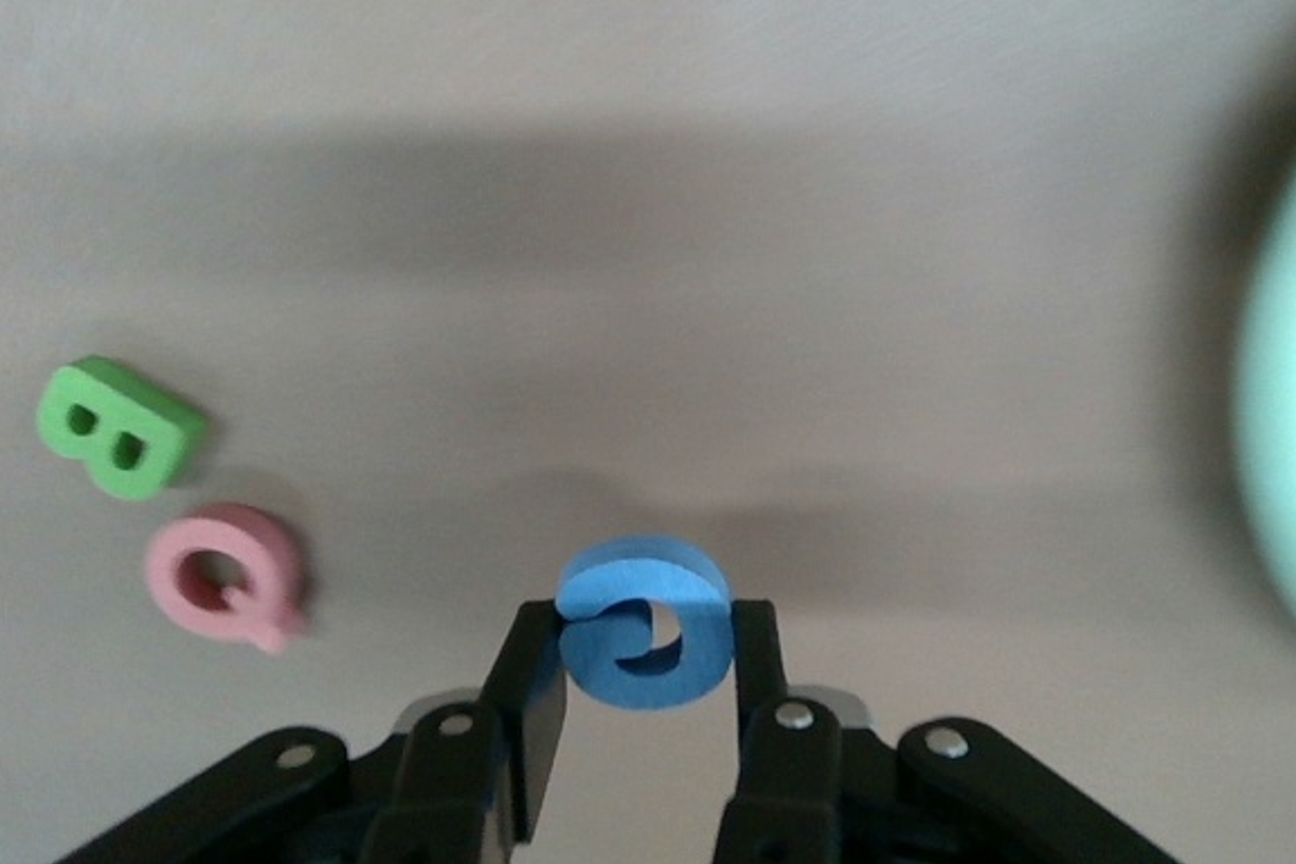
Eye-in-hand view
Width-wise, the round blue letter comes in at 30 millimeters.
